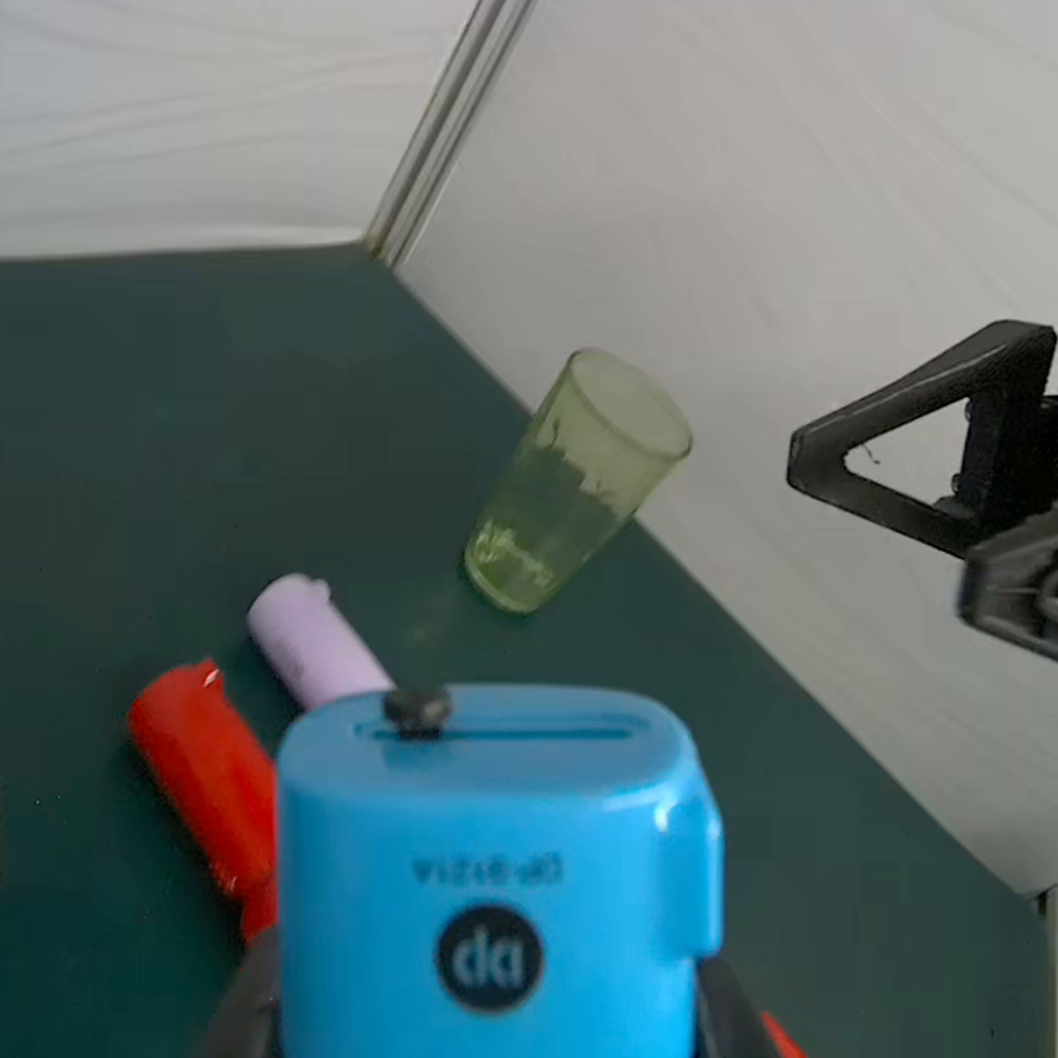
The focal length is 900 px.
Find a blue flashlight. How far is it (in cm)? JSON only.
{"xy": [487, 858], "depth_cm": 6.8}
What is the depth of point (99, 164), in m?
0.558
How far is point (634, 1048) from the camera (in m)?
0.070
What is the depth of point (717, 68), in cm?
65.4
